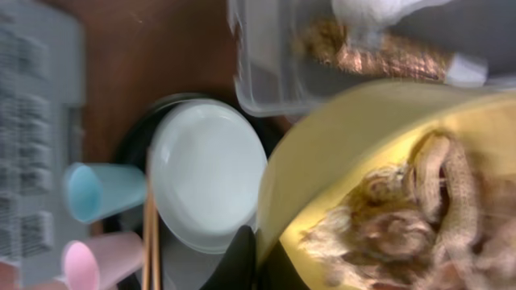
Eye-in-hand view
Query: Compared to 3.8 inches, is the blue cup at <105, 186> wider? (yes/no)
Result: no
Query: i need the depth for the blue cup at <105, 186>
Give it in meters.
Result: 0.339
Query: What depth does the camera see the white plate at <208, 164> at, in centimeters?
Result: 34.1
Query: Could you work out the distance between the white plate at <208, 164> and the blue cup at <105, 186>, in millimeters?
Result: 138
